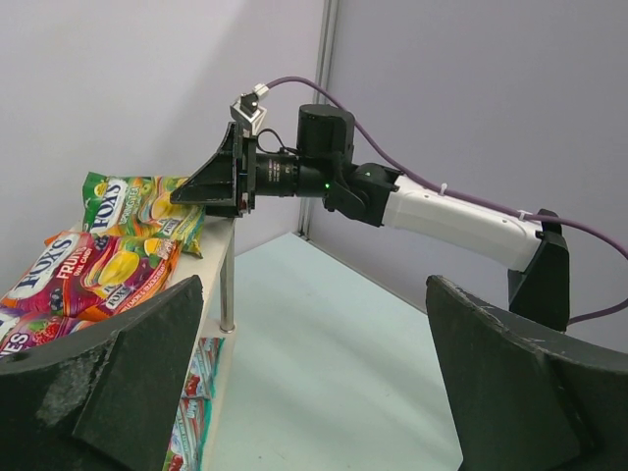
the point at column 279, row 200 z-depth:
1.108 meters
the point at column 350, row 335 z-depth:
0.866 meters
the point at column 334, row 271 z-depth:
1.058 meters
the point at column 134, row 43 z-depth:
0.628 meters
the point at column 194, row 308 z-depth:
0.141 meters
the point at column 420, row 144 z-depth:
0.886 meters
